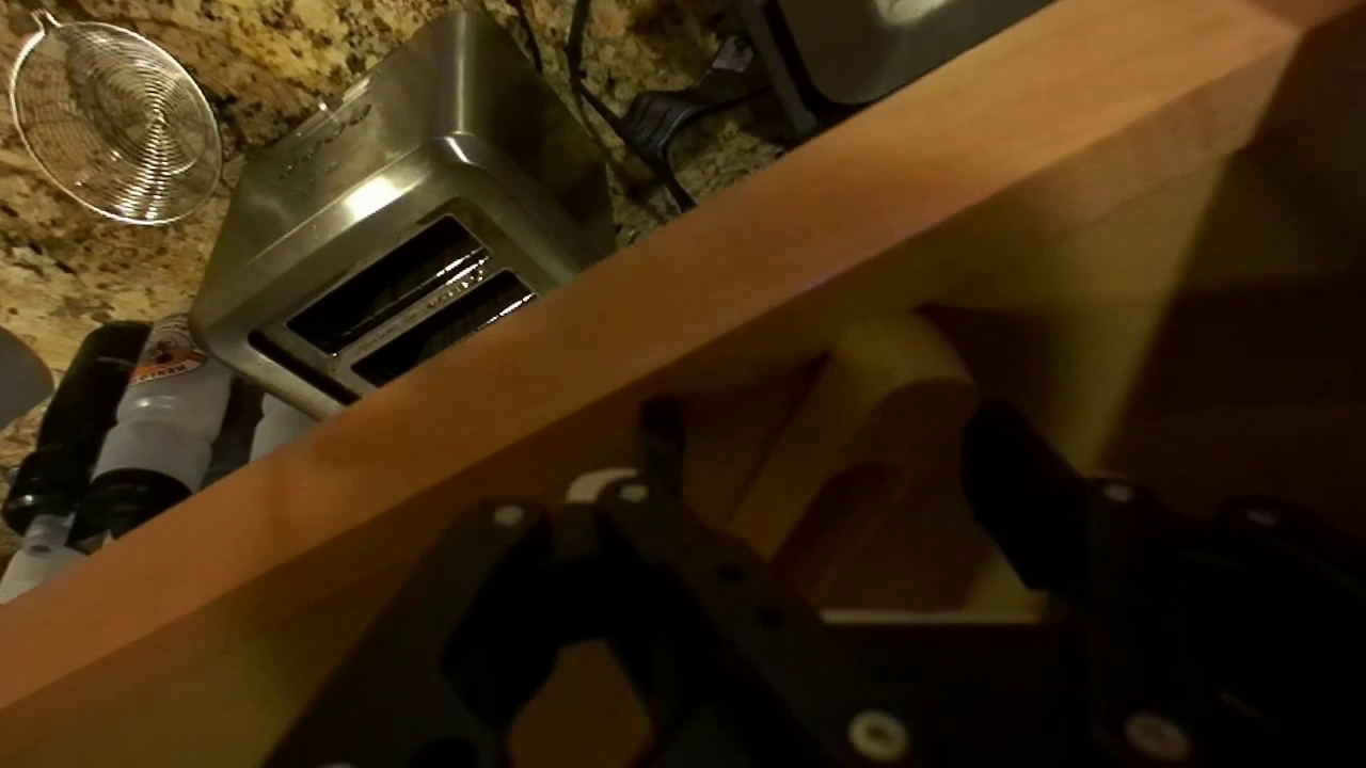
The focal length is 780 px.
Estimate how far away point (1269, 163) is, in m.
0.144
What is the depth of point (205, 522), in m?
0.203
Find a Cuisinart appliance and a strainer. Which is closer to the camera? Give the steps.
Cuisinart appliance: at (419, 211), depth: about 47.6 cm
Strainer: at (115, 124), depth: about 60.1 cm
Compare the depths: 47.6 < 60.1
Closer: Cuisinart appliance
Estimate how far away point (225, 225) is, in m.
0.570
